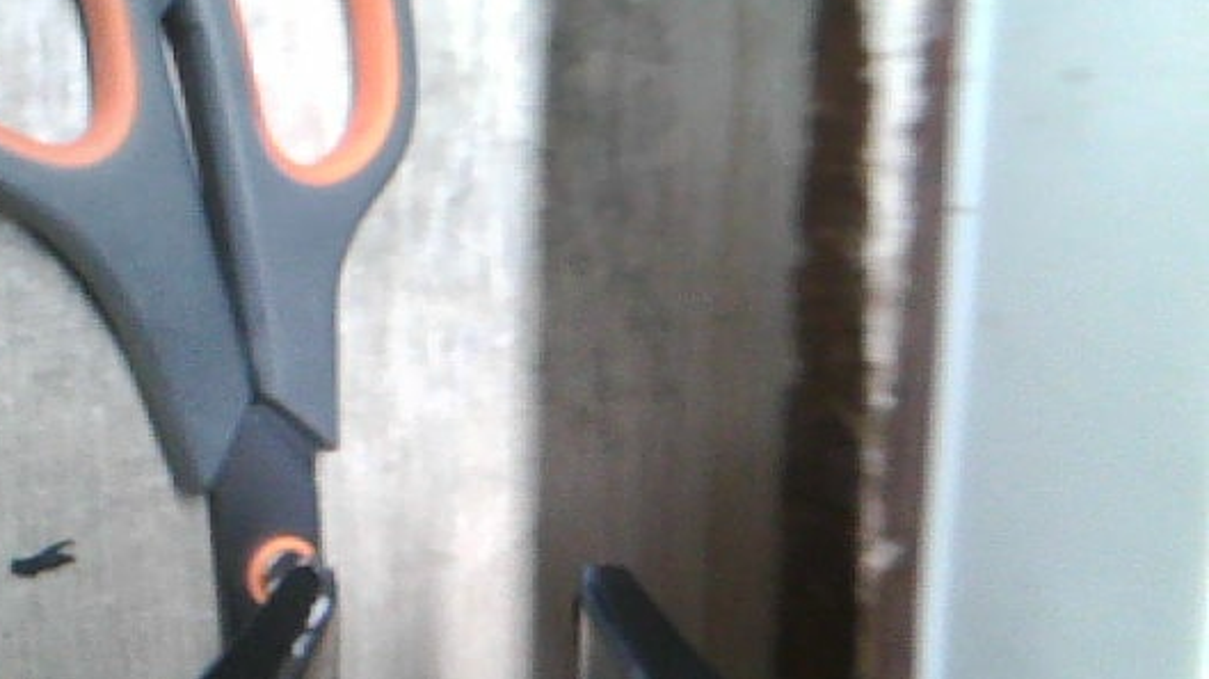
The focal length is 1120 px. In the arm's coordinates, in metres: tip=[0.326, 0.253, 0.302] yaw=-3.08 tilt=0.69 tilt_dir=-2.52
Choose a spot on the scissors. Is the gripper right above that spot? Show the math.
Scissors: pixel (206, 238)
Spot straight below the gripper: (265, 562)
Gap right in the picture ≈ -0.007 m
Gap up in the picture ≈ 0.047 m
Picture right, in the arm's axes = (cos(yaw), sin(yaw)) = (cos(-3.08), sin(-3.08)) = (-0.998, -0.062)
Picture up, in the arm's axes = (-sin(yaw), cos(yaw)) = (0.062, -0.998)
Move = gap right * picture right + gap up * picture up = -0.007 * (-0.998, -0.062) + 0.047 * (0.062, -0.998) = (0.010, -0.046) m
Target = tip + move = (0.326, 0.253) + (0.010, -0.046) = (0.336, 0.207) m
Length of the move = sqrt(0.010^2 + (-0.046)^2) = 0.047 m
Lined up (within 0.02 m)? 0.047 >= 0.02, so no
